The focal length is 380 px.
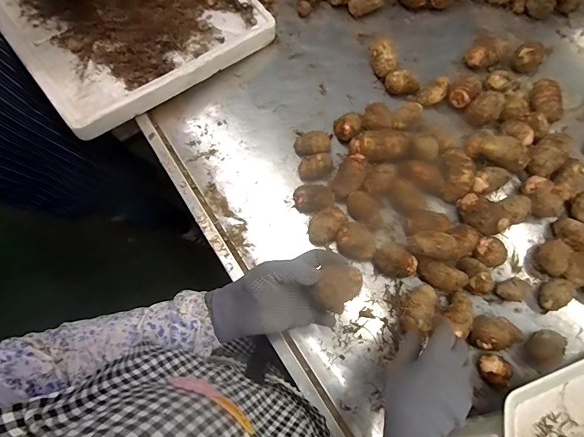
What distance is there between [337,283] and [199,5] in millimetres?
591

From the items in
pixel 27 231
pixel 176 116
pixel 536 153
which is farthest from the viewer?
pixel 27 231

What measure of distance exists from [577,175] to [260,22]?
0.576 meters

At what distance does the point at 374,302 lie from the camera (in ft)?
1.807

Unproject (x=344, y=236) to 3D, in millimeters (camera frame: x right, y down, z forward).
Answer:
(76, 26, 536)

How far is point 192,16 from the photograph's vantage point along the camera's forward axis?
2.268 feet

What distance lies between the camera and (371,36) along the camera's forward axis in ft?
2.315

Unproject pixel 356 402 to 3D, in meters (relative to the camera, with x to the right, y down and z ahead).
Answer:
(0.090, 0.256, 0.514)

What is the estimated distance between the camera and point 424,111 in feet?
2.135

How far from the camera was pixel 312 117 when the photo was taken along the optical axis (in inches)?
25.65

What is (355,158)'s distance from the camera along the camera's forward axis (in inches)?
22.61

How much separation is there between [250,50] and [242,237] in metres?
0.339

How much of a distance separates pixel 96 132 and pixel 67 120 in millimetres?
40

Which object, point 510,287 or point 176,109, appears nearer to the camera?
point 510,287

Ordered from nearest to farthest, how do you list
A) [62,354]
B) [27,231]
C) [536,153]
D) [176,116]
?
1. [62,354]
2. [536,153]
3. [176,116]
4. [27,231]

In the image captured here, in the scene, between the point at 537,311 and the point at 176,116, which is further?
the point at 176,116

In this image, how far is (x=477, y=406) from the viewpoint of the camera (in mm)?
510

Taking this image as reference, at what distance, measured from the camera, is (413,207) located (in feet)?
1.807

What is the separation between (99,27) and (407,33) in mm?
544

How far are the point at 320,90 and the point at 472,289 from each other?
1.356 feet

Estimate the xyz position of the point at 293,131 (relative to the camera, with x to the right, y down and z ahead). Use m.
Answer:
(0.003, -0.148, 0.645)

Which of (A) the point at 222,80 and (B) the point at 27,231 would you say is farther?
(B) the point at 27,231

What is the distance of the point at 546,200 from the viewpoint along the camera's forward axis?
0.553 m
